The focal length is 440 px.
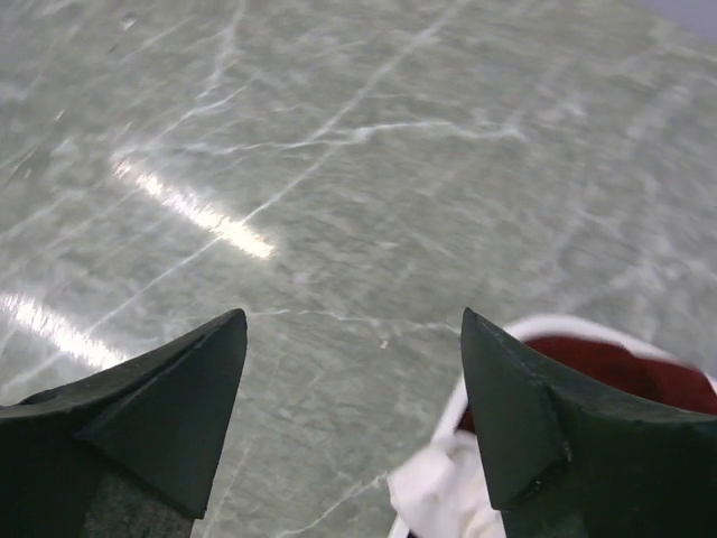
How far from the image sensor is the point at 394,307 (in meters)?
0.371

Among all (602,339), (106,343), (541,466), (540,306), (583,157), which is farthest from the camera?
(583,157)

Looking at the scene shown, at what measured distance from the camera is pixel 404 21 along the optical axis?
41.6cm

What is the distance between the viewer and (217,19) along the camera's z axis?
0.401 m

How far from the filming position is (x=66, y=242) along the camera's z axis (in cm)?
35.7

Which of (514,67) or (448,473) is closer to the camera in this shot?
(448,473)

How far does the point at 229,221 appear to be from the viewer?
37.1 centimetres

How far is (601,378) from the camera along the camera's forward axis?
0.916 feet

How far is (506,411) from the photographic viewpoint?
0.099 m

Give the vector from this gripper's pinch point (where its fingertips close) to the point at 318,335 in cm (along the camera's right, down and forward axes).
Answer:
(-3.4, 3.8, 21.3)

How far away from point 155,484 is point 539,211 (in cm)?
37.8

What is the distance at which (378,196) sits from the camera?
1.265ft

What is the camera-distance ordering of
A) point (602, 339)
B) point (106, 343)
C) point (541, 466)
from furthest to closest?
point (106, 343), point (602, 339), point (541, 466)

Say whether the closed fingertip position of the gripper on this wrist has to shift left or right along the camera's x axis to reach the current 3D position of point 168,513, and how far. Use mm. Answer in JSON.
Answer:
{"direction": "left", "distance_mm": 37}

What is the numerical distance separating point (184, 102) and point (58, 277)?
7.06 inches

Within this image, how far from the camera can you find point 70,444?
6.3 centimetres

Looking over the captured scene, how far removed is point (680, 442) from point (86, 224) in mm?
415

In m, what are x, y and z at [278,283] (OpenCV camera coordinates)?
(-0.074, 0.014, 0.366)

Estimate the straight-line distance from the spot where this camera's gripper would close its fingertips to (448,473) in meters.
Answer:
0.155

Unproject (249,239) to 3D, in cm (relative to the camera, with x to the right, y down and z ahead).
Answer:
(-9.9, -2.3, 37.0)

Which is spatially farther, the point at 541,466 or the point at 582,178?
the point at 582,178

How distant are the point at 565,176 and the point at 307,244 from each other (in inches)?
9.58

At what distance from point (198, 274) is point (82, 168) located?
13.5 cm

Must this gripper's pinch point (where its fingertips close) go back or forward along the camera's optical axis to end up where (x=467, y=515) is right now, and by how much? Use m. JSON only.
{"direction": "forward", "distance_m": 0.136}

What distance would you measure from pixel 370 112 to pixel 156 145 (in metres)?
0.189

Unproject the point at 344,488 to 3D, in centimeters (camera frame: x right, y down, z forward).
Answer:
(-1.8, 17.4, 34.4)
